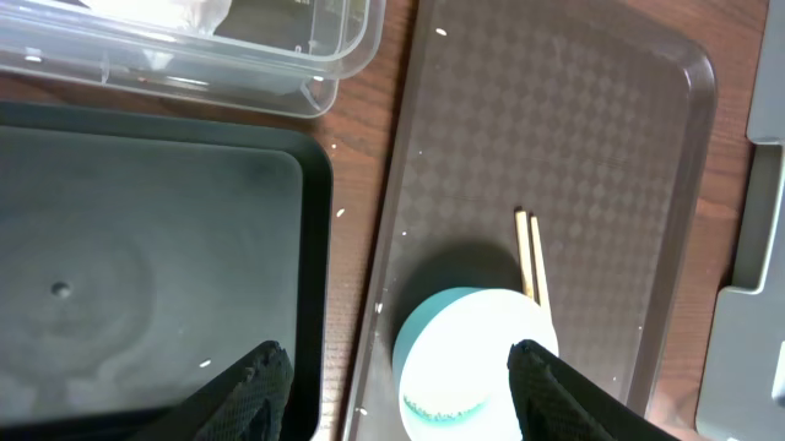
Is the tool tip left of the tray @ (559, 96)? yes
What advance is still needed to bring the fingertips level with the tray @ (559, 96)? 0.254 metres
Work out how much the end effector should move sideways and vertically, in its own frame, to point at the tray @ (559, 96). right: 0.130 metres, up: 0.023 metres
